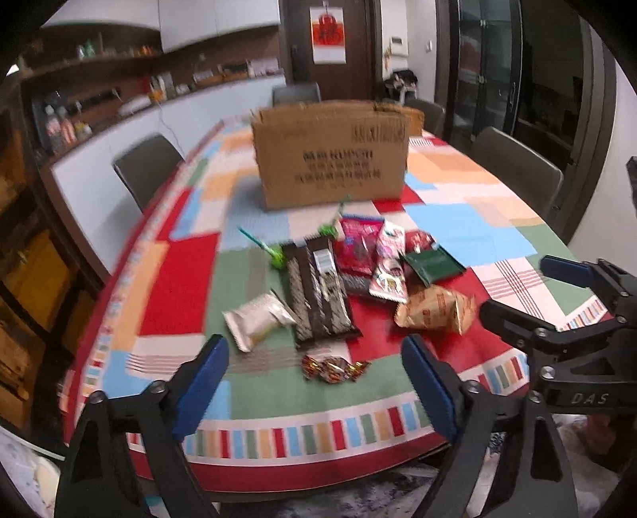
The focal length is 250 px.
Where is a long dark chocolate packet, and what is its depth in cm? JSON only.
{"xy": [317, 295], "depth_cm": 23.9}
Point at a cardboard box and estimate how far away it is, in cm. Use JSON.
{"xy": [323, 152], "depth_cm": 31.7}
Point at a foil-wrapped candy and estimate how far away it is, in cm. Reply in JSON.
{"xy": [335, 369], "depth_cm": 19.4}
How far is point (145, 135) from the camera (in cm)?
102.5
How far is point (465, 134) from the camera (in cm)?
148.0
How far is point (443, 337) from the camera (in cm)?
21.8
